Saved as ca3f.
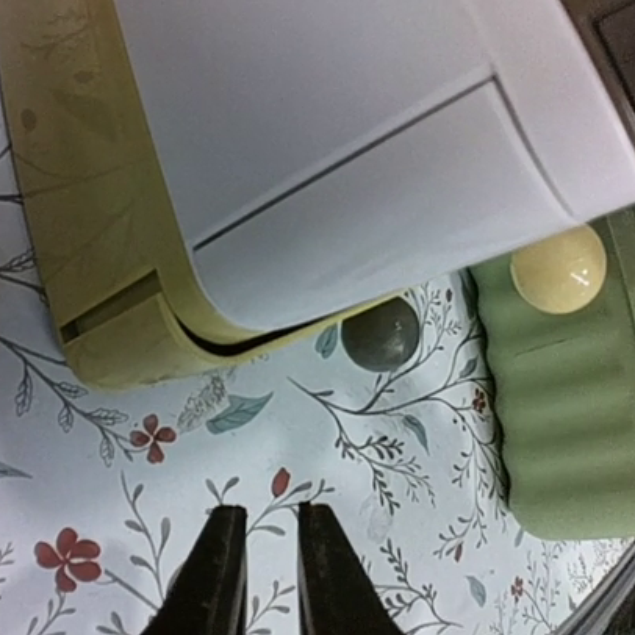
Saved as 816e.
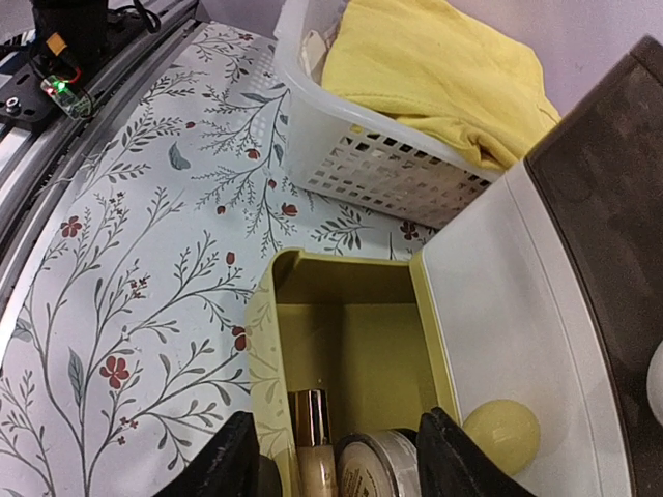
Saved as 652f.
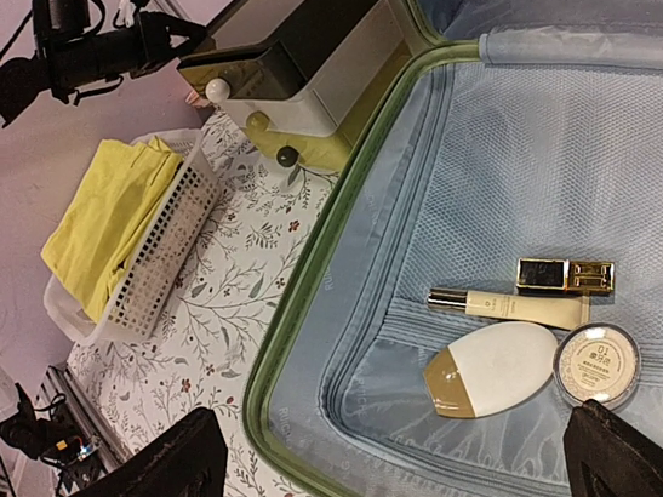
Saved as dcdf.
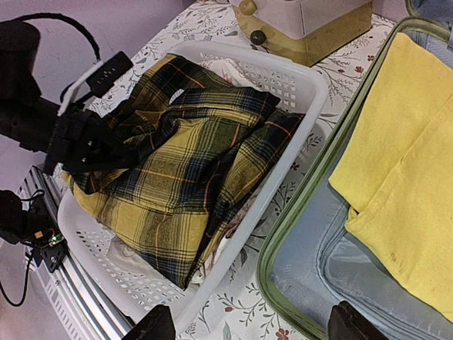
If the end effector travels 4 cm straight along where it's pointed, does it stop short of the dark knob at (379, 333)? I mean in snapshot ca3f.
Yes.
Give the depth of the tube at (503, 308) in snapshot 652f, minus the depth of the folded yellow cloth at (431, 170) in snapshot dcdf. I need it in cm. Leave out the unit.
6.4
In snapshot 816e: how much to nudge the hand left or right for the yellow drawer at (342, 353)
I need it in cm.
right: 0.4
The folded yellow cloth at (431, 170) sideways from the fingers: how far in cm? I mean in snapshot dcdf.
right: 19.2
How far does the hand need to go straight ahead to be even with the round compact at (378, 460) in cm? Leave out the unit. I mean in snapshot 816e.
1.5
